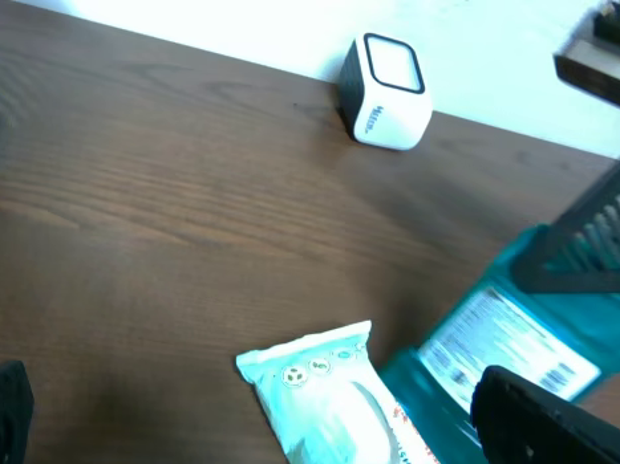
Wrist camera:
1. Operator check: the teal translucent plastic bottle left or right of TCP?
Right, I think.
2. How far apart sideways are the gripper tips and the white barcode scanner, and in what direction (mm)? No need to be exact.
Roughly 129 mm to the right.
